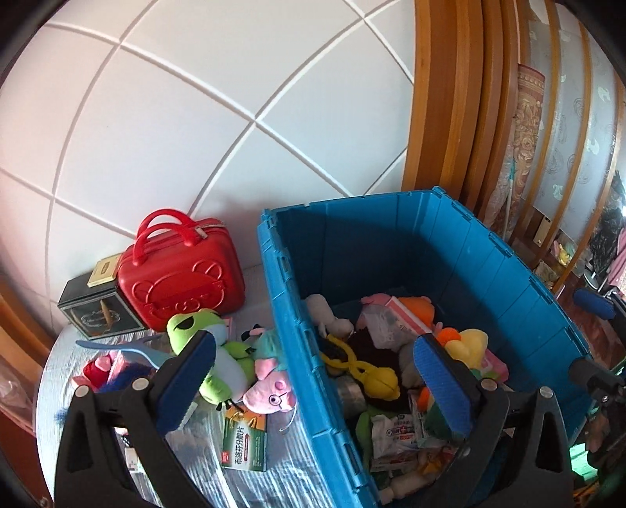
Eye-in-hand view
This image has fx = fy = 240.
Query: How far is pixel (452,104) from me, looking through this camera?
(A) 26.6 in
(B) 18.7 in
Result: B
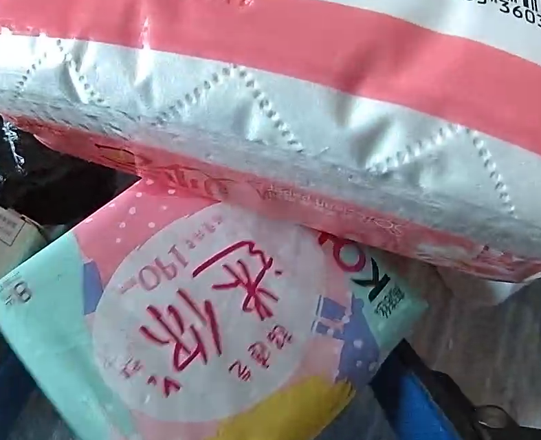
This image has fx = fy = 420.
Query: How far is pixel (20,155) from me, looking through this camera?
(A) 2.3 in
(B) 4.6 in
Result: B
